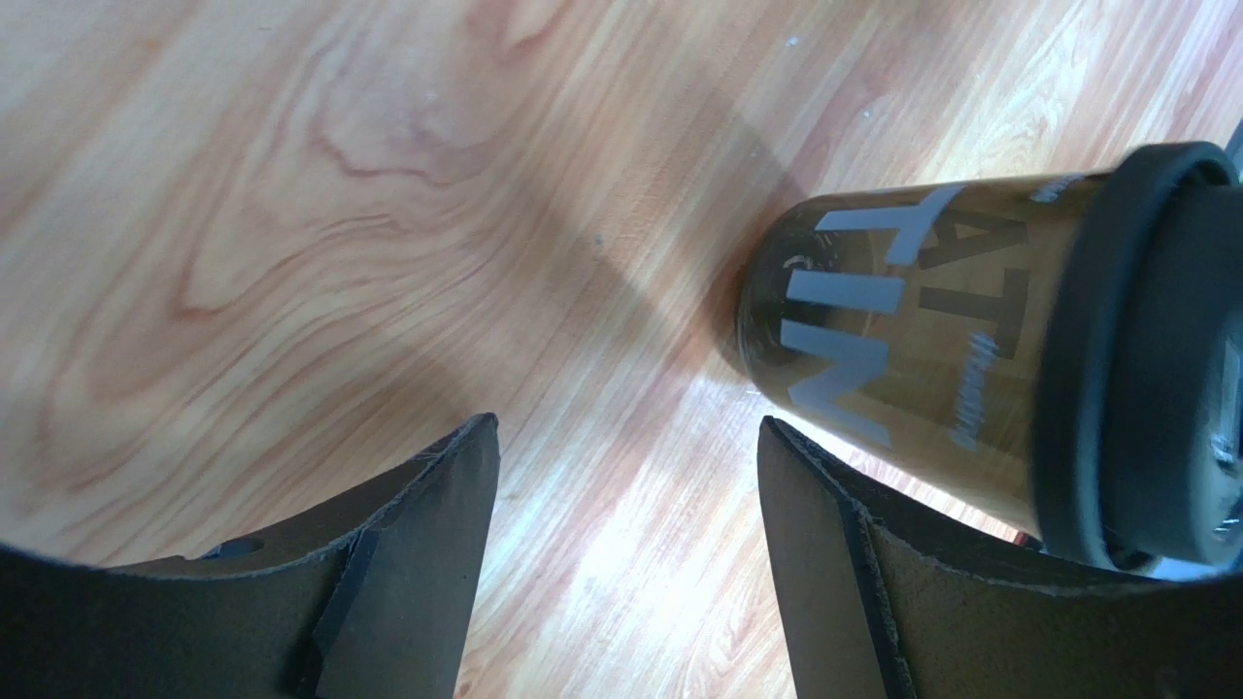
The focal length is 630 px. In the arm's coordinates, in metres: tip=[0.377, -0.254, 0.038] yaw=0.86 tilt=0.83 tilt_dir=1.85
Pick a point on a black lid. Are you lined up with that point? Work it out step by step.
Black lid: pixel (1081, 428)
Going straight down, the gripper lands at: (578, 408)
Error right in the image ≈ 0.040 m
Error up in the image ≈ 0.018 m, after correcting for the viewing angle (in raw pixels, the point is below the landing spot)
Image right, in the arm's axes = (cos(yaw), sin(yaw)) = (cos(0.86), sin(0.86)) = (0.652, 0.758)
Image up, in the arm's axes = (-sin(yaw), cos(yaw)) = (-0.758, 0.652)
Move = error right · image right + error up · image up = 0.040 · (0.652, 0.758) + 0.018 · (-0.758, 0.652) = (0.012, 0.042) m
Goal = tip + move = (0.377, -0.254) + (0.012, 0.042) = (0.389, -0.212) m
Distance to move = √(0.012² + 0.042²) = 0.044 m
Lined up (within 0.02 m)? 0.044 ≥ 0.02, so no
